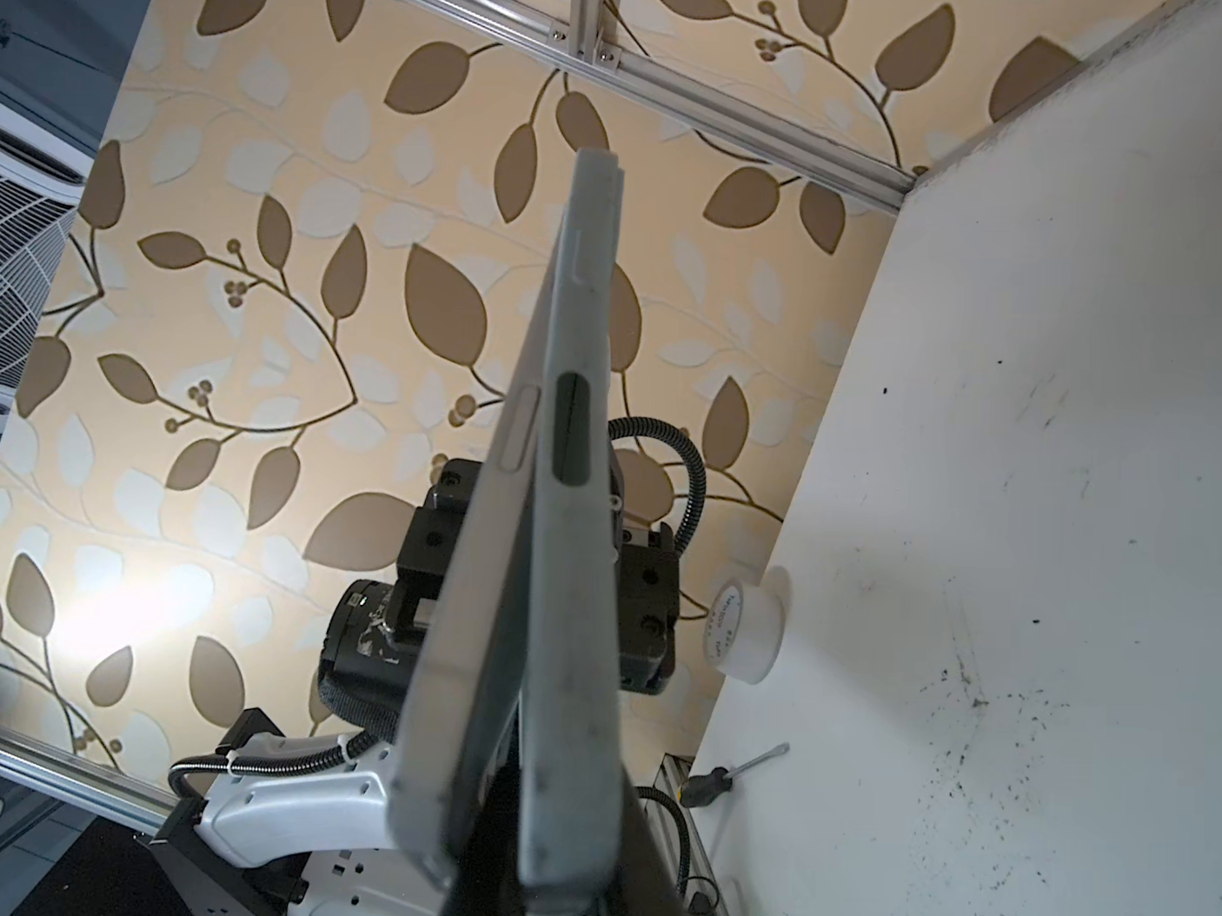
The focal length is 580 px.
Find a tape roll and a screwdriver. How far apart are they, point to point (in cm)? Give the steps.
Tape roll: pixel (747, 623), depth ≈ 59.1 cm
Screwdriver: pixel (720, 779), depth ≈ 58.4 cm
Difference across the image ≈ 14.7 cm
Depth difference = 59.1 − 58.4 = 0.7 cm
Straight-line distance = √(difference across the image² + depth difference²) = √(14.7² + 0.7²) = 14.7 cm
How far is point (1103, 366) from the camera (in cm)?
34.4
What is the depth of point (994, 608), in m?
0.355
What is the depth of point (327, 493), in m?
0.752
